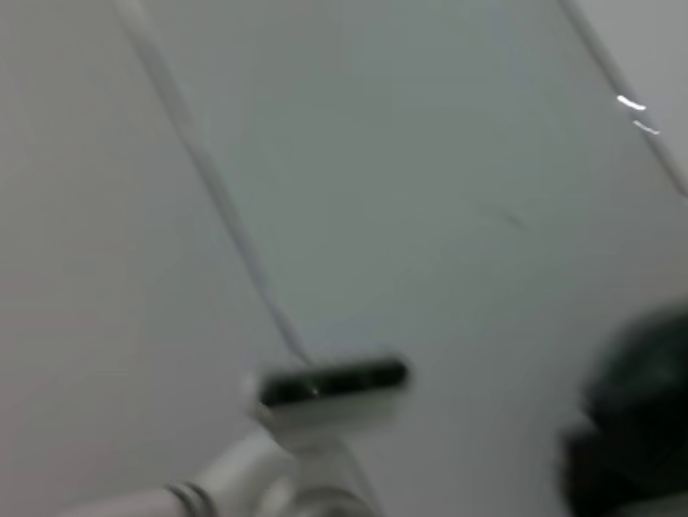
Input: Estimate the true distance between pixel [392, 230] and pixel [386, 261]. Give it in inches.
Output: 1.2 in.
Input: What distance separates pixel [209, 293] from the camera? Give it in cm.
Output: 84.9 cm.
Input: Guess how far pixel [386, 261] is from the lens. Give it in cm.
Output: 85.9 cm.
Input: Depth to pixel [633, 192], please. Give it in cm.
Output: 87.3 cm.
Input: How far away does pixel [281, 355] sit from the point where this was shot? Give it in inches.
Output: 32.8 in.
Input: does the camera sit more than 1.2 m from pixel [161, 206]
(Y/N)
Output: N.
